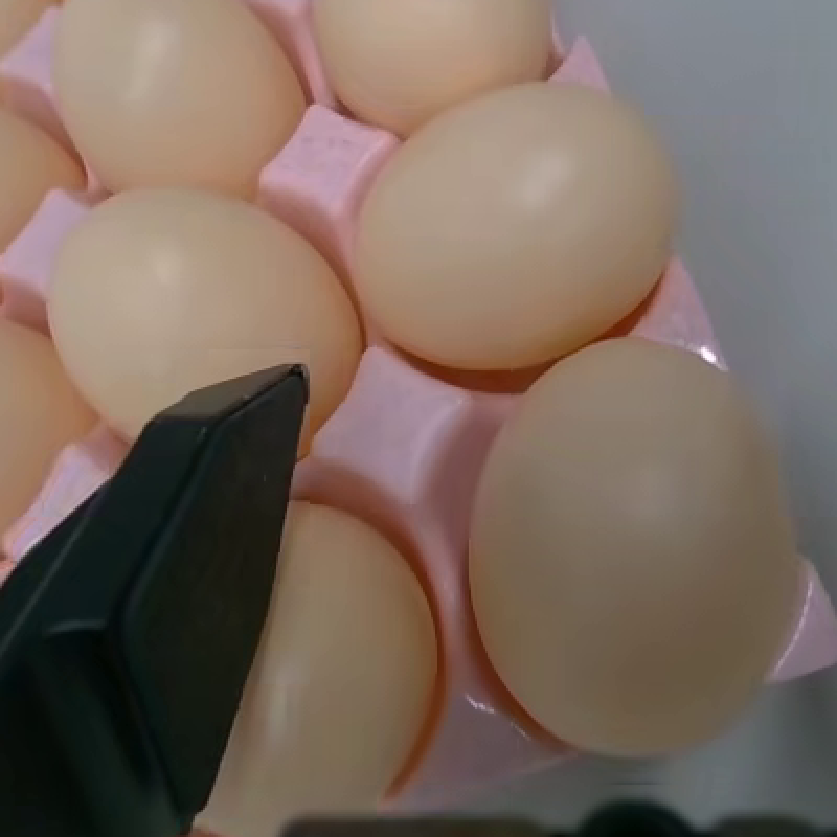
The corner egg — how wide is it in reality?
Around 3.7 cm
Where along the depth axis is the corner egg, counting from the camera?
Around 8.4 cm
